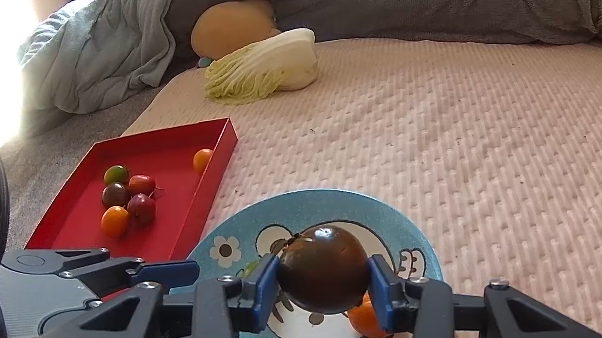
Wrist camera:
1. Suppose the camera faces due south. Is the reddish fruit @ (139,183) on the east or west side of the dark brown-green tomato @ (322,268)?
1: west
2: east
2
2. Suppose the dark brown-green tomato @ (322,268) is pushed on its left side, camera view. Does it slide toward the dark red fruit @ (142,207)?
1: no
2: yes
1
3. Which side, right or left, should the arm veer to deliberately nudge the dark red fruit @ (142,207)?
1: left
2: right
1
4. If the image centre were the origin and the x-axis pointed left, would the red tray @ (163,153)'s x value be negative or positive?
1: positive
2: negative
1
